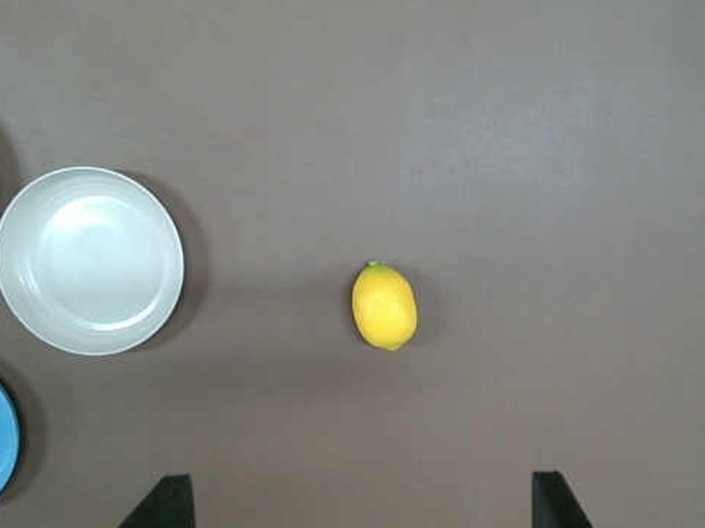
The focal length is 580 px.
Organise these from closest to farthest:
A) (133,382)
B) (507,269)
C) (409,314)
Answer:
(409,314)
(507,269)
(133,382)

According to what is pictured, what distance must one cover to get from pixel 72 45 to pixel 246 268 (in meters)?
0.29

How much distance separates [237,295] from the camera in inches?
24.96

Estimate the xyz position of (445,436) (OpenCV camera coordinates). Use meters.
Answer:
(0.103, 0.191, 0.629)

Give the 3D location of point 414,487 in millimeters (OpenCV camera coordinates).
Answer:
(70, 251, 639)

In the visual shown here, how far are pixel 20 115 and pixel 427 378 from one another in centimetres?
51.5

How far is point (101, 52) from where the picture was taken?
61.8 cm

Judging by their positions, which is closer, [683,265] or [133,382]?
[683,265]

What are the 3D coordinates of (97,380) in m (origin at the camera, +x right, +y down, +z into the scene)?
(-0.282, 0.129, 0.661)

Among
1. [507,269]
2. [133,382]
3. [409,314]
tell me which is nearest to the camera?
[409,314]

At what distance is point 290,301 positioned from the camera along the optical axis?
2.064 ft

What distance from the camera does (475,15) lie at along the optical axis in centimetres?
57.6

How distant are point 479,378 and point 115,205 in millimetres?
431

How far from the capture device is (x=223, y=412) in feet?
2.13

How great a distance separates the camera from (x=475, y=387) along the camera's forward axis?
619 mm

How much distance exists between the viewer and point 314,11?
59.2cm

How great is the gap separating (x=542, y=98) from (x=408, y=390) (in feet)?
1.11

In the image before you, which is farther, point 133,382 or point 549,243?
point 133,382

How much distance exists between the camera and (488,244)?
601mm

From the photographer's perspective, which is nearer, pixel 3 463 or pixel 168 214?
pixel 168 214

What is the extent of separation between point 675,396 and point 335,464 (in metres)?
0.38

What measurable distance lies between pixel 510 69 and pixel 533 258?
19.6 centimetres

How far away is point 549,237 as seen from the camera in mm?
593
